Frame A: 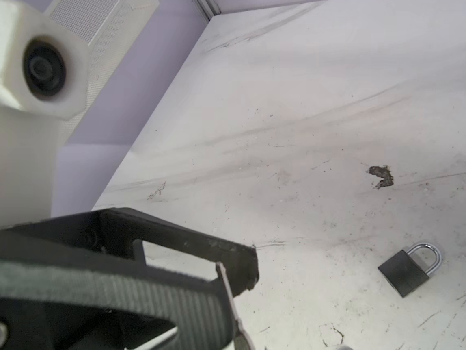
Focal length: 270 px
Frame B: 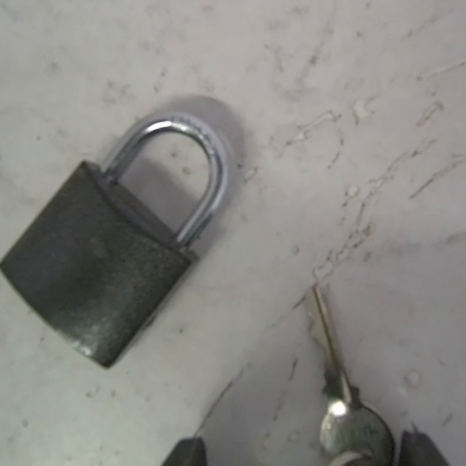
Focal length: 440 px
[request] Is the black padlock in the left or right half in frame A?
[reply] Right
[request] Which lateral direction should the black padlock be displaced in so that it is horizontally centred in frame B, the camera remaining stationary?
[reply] Right
